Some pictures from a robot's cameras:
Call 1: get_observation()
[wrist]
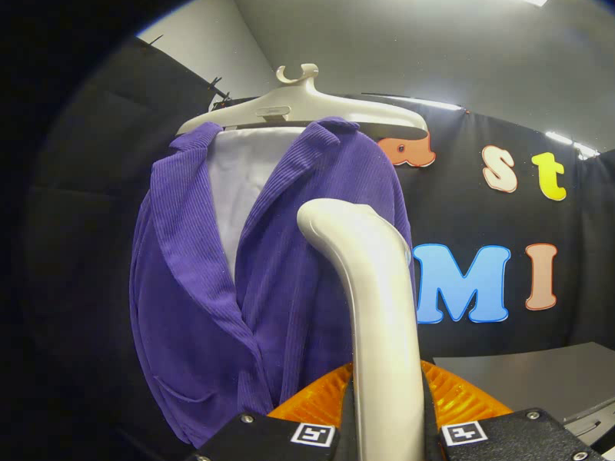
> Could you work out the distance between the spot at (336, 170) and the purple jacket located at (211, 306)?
0.186m
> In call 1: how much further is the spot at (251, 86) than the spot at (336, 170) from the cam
1.619m
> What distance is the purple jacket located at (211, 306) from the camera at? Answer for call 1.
0.205m
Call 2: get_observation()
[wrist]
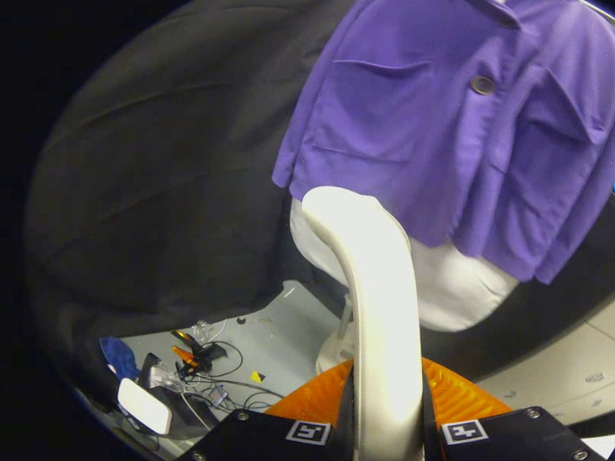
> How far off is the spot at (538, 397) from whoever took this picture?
0.228m
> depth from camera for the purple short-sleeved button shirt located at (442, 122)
0.181m
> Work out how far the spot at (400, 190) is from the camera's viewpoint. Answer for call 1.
0.252m
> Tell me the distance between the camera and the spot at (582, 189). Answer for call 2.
0.135m
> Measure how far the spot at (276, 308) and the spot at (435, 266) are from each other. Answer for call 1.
0.677m
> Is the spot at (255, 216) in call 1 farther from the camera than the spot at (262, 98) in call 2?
no
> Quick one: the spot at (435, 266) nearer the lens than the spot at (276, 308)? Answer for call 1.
no
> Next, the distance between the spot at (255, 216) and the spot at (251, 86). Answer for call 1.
2.234m
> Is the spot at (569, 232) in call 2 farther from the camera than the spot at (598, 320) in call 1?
no
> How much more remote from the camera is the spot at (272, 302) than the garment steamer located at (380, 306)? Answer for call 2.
1.049m
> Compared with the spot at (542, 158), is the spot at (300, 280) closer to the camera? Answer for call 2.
no
